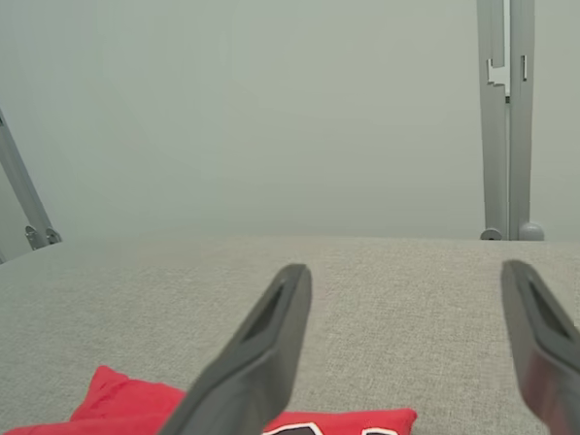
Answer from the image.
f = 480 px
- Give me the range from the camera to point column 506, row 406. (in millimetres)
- I'd say 249 mm.
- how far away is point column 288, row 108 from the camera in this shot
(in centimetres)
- Estimated at 82.3 cm.
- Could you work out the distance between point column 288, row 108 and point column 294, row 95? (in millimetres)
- About 25 mm.
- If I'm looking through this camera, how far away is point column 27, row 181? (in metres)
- Estimated at 1.171 m.
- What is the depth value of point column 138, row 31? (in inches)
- The camera is 34.9 in from point column 138, row 31.
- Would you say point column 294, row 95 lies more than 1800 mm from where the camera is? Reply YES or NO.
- NO
